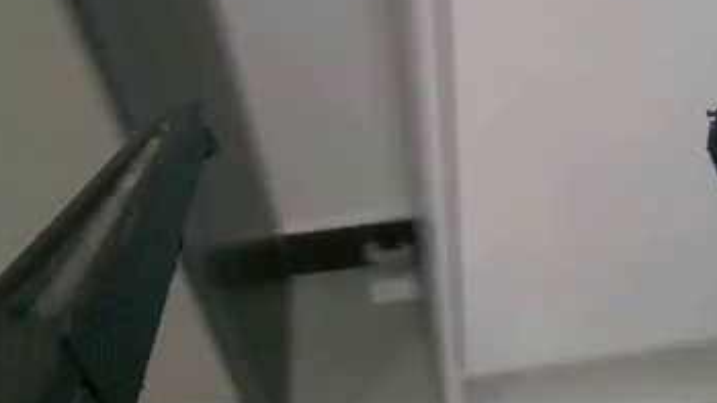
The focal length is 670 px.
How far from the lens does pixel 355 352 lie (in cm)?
81.9

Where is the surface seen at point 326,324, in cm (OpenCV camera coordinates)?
(-3.7, 15.1, 85.0)

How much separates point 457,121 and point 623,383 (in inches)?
15.83

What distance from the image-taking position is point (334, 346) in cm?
82.9

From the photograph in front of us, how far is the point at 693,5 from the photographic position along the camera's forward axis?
1.654ft

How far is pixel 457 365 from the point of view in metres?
0.769

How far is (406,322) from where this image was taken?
834 millimetres

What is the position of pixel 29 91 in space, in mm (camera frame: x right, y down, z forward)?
(-227, -78, 478)

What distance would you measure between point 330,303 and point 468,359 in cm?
19.2

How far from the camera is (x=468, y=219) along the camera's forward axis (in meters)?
0.646

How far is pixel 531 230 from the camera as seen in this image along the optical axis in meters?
0.670

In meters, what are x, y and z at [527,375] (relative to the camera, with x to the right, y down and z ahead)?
(0.196, 0.199, 0.773)

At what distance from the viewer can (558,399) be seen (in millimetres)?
751

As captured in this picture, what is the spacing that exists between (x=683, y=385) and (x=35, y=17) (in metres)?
0.728

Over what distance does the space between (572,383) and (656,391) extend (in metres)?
0.093

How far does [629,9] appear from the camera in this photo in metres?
0.504
